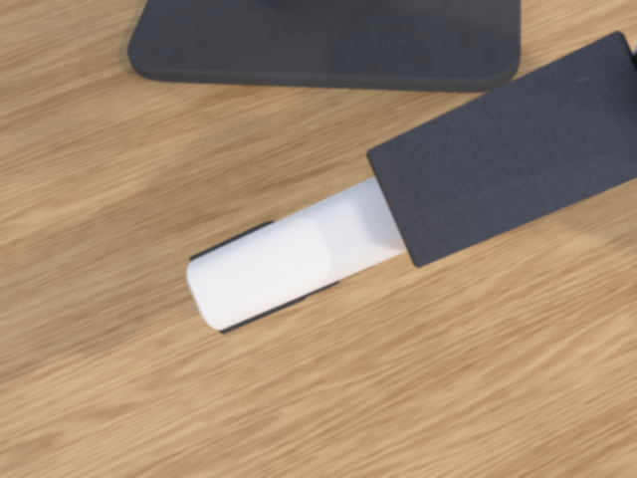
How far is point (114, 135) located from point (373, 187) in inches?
10.25

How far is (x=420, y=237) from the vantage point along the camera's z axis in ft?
0.582

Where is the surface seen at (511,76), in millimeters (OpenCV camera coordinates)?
(101, -85, 413)

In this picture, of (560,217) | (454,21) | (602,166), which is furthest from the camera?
(454,21)

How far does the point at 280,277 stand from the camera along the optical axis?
0.659 feet

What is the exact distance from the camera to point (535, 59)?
16.80 inches

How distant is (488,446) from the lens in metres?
0.298

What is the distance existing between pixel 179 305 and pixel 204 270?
0.146 metres

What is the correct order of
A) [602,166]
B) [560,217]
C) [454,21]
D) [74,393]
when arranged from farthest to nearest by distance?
1. [454,21]
2. [560,217]
3. [74,393]
4. [602,166]

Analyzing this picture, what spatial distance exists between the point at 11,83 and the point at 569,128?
0.373m

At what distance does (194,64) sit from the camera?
1.421ft

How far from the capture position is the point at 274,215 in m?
0.376

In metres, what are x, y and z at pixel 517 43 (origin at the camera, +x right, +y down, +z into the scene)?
(0.106, -0.104, 0.421)

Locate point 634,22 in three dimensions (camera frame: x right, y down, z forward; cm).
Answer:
(17.6, -12.0, 43.8)

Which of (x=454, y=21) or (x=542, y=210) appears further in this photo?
(x=454, y=21)

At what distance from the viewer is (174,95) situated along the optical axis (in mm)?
434

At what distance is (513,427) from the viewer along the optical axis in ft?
0.991

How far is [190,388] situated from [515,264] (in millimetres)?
150

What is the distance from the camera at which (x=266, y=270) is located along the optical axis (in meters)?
0.202

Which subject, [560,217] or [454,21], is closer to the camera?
[560,217]

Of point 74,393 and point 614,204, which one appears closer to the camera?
point 74,393

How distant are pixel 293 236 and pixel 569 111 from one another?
2.87 inches

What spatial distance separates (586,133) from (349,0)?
0.302m
